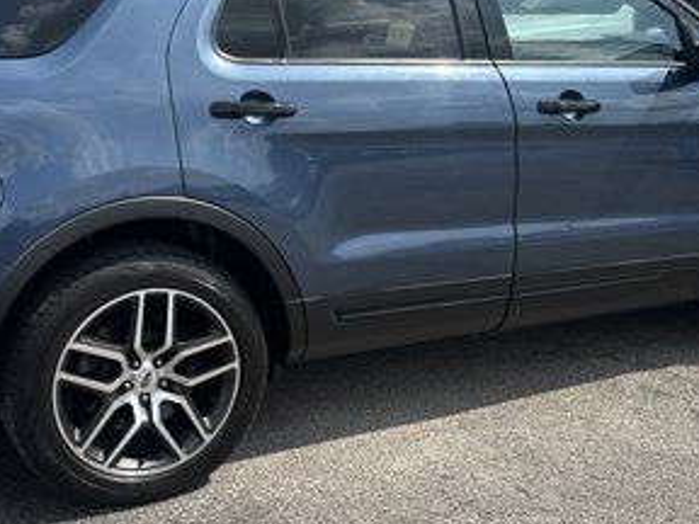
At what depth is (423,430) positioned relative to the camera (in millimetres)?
4058

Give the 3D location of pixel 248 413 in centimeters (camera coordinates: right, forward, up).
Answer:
(-32, 360, -48)

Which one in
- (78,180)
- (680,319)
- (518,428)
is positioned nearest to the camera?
(78,180)

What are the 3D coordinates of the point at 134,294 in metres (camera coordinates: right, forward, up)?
(-0.63, 3.31, -0.09)

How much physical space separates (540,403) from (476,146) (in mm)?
1094

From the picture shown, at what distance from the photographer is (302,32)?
3528mm

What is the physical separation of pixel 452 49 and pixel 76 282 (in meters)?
1.48

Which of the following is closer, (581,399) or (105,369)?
(105,369)

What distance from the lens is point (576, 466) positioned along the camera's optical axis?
12.3ft

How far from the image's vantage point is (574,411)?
4233mm

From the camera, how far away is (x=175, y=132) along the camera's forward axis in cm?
328

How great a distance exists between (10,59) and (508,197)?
5.63 feet

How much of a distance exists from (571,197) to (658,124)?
1.58 feet

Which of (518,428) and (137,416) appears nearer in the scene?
(137,416)

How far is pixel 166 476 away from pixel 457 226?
4.10ft

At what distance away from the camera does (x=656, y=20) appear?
4291 mm

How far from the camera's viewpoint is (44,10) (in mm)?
3195

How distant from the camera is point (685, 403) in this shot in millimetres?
4295

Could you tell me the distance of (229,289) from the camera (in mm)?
3463

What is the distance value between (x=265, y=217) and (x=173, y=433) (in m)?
0.73

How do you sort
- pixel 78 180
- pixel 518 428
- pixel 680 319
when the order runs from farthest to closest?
pixel 680 319 → pixel 518 428 → pixel 78 180

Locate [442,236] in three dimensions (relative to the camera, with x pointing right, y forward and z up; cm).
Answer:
(31, 379, 9)

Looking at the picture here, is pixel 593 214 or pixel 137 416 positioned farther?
pixel 593 214
